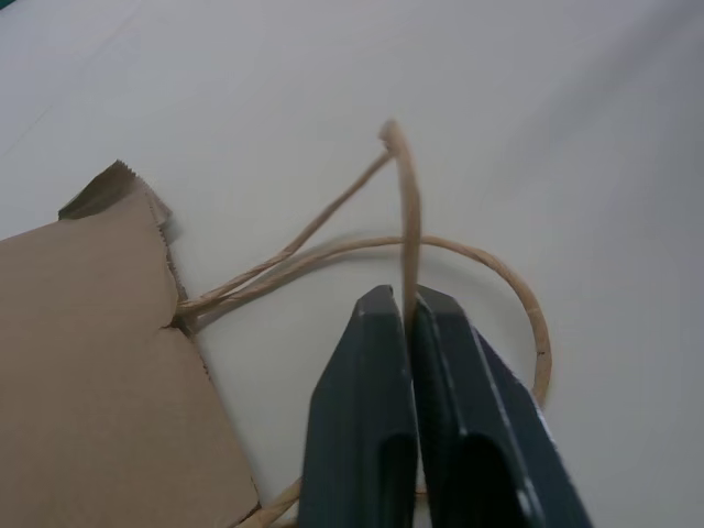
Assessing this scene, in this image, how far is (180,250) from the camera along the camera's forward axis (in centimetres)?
16.7

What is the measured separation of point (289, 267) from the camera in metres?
0.14

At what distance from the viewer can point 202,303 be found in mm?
143

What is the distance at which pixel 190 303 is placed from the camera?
143 millimetres

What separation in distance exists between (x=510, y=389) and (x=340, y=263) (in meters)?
0.08

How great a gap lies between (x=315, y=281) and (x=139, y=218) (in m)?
0.09

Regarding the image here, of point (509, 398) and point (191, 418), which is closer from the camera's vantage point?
point (509, 398)

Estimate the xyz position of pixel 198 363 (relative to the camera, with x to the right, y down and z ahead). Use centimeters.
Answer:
(-4.5, 2.9, 12.8)

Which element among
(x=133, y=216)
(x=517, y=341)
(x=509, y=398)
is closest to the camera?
(x=509, y=398)

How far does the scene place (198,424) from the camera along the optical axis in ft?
0.38

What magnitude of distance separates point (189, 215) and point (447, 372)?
0.472 ft

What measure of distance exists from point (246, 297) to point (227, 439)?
0.154ft

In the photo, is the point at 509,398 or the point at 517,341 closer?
the point at 509,398

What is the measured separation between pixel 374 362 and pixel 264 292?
8.4 centimetres

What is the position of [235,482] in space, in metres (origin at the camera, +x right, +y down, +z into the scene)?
(-0.028, 0.052, 0.104)

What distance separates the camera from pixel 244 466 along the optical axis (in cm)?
10.6

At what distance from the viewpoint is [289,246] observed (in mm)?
146

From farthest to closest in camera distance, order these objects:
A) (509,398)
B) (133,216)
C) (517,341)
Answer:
(133,216), (517,341), (509,398)

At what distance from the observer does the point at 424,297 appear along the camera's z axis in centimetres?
8.2

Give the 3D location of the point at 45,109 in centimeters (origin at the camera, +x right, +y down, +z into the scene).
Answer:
(-20.1, -10.3, 28.1)

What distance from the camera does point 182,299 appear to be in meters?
0.14

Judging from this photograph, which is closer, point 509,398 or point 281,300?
point 509,398
